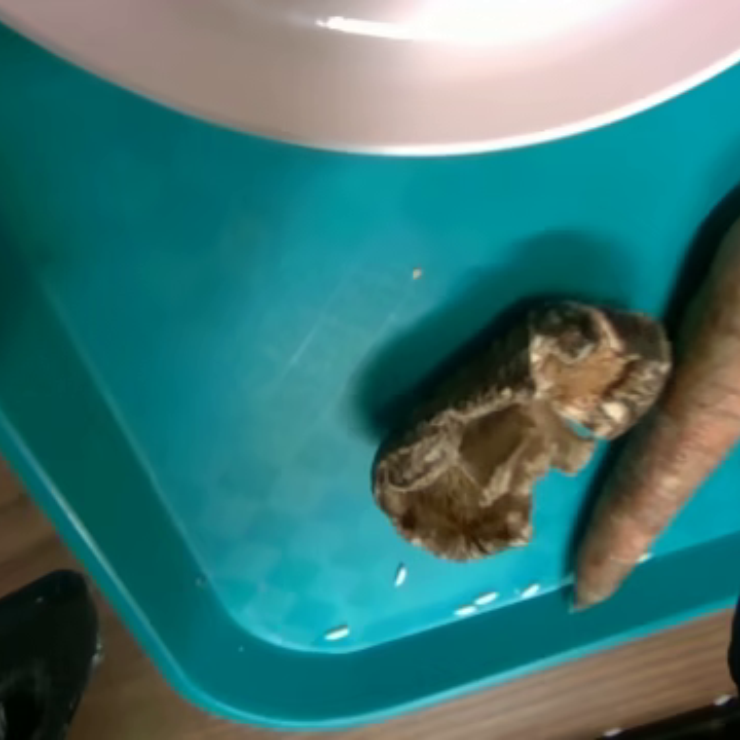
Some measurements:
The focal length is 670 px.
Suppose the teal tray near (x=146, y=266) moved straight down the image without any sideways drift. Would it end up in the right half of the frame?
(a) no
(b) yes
a

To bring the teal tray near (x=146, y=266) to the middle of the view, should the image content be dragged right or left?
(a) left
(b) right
b

